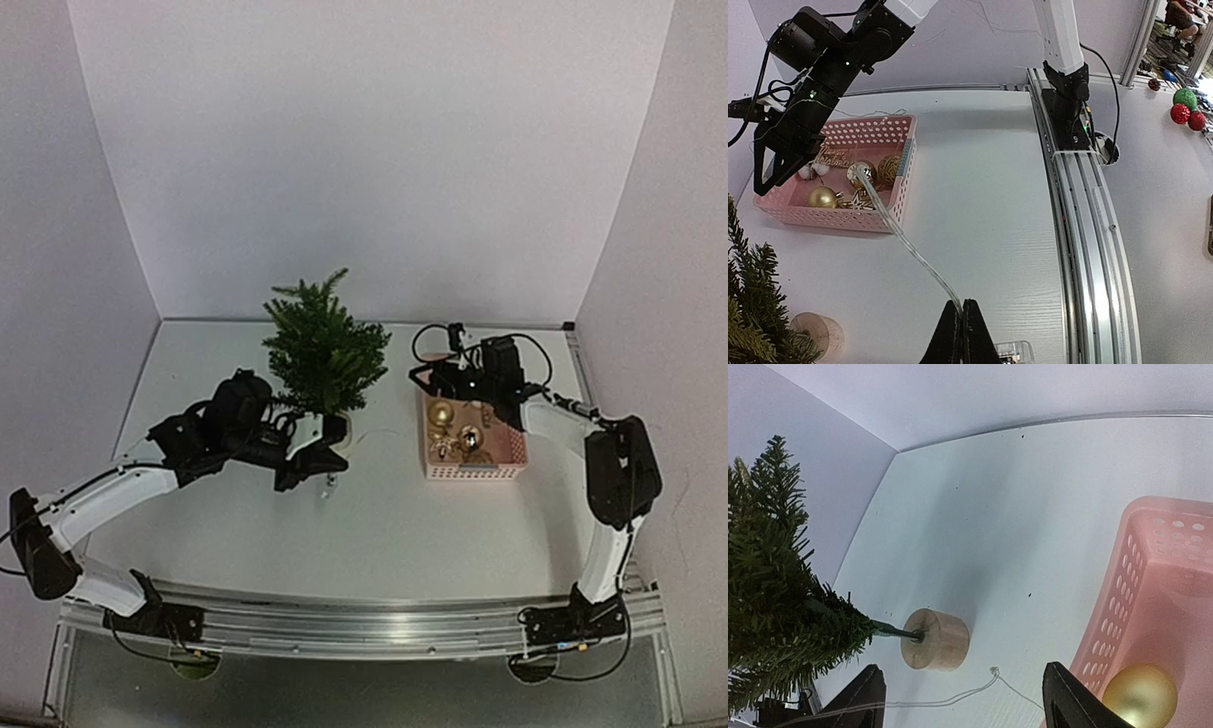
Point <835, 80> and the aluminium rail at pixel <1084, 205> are 42.5 cm apart.
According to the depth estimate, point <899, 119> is 46.9 cm from the camera.
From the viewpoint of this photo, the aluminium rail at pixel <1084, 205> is 41.5 cm away.
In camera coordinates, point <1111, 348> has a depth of 27.2 cm.
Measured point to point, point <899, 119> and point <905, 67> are 26.4 cm apart.
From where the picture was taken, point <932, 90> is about 67.2 cm away.
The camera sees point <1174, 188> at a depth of 42.6 cm.
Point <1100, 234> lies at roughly 38.0 cm from the camera.
